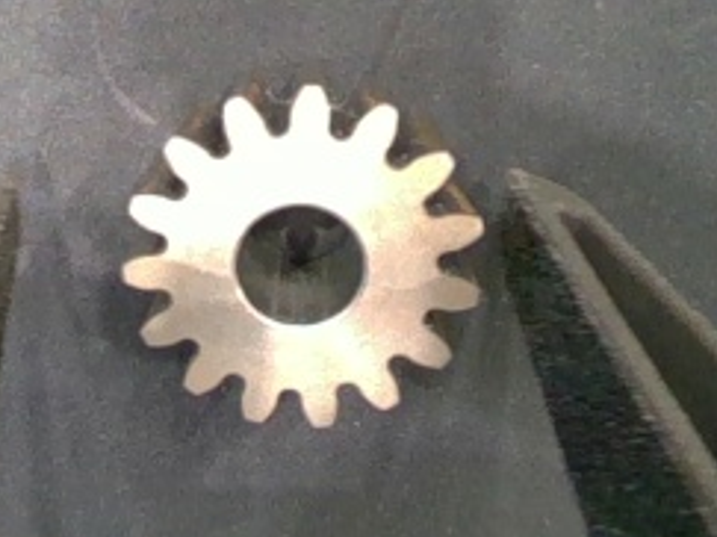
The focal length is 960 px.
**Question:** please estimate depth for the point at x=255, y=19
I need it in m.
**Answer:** 0.126 m

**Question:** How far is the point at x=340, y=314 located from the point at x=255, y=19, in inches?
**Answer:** 1.6 in

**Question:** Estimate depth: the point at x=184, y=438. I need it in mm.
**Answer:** 146 mm

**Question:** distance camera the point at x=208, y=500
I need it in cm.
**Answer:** 15.0 cm

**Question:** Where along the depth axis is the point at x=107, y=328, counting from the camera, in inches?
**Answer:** 5.5 in

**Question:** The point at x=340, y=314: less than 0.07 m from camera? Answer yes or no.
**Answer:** No

